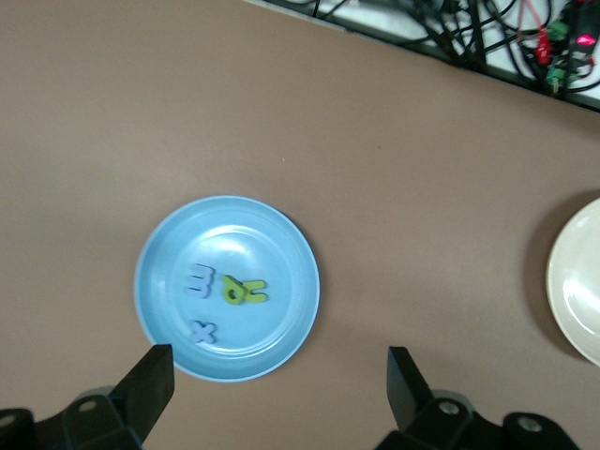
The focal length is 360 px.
The blue round shallow plate @ x=169, y=253 lies at roughly 40 cm from the camera.
The distance between the camera and point x=462, y=14 comes out to 40 cm.
Going straight from point x=356, y=382 to the blue round shallow plate @ x=169, y=253 covers 25 cm.
The actual distance between point x=540, y=219 and point x=160, y=346 is close to 42 cm.
